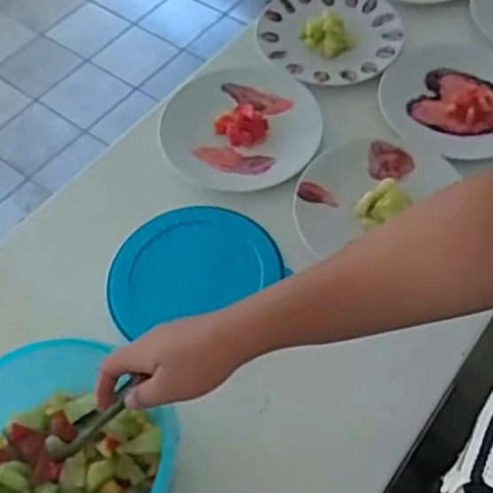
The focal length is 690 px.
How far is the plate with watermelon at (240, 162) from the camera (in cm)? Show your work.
Edge pixels: (158, 129), (323, 129)
Actual span ≈ 21.0 cm
Span in pixels = 323 - 158 = 165 px
Distance = focal length × actual span / span in pixels = 690 × 21.0 / 165 = 87.8 cm
